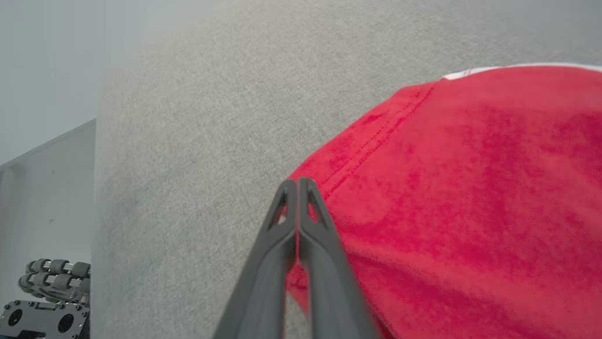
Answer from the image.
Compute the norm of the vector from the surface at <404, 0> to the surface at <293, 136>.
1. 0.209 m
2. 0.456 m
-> 1. 0.209 m
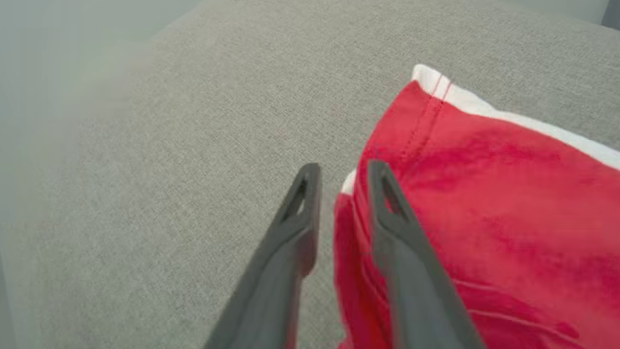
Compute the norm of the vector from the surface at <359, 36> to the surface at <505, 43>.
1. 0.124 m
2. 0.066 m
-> 1. 0.124 m
